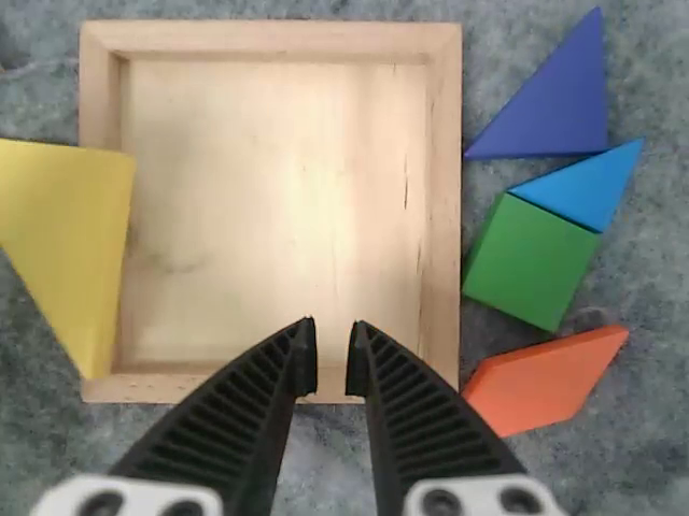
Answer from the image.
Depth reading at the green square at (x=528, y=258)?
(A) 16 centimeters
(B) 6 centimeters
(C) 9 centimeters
(A) 16 centimeters

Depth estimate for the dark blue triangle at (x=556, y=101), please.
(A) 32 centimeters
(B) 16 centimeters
(B) 16 centimeters

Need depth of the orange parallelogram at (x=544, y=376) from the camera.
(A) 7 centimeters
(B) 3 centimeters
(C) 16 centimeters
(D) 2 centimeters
(C) 16 centimeters

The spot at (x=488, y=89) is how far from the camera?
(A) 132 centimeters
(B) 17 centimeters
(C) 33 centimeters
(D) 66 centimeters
(B) 17 centimeters

